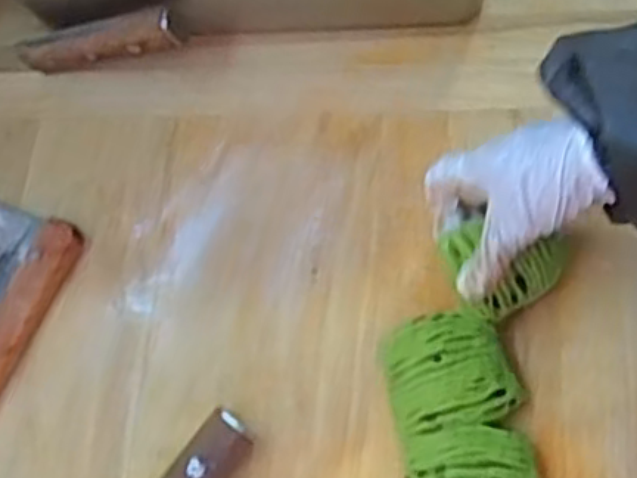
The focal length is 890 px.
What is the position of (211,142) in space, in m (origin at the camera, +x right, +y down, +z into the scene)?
(-0.073, -0.069, 0.634)

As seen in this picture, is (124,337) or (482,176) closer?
(482,176)

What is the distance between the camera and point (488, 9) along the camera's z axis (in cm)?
62.6

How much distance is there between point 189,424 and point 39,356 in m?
0.111

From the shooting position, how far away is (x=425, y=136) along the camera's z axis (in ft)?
1.994

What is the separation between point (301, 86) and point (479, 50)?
13.2 centimetres

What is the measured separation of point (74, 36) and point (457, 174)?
303 millimetres

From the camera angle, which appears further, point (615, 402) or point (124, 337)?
point (124, 337)

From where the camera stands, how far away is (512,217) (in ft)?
1.587

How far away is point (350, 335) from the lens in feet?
1.852

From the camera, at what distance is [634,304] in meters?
0.538

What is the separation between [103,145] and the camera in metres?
0.656

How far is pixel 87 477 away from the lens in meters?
0.568

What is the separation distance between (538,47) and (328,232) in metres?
0.204

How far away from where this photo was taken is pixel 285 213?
59.4 centimetres

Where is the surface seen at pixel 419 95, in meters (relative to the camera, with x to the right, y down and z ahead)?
(0.072, -0.103, 0.622)

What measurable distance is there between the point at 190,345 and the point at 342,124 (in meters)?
0.177

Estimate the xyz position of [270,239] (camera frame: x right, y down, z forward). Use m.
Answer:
(-0.029, -0.001, 0.590)

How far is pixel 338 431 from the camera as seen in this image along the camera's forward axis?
54.5 centimetres

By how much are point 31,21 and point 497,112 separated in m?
0.365
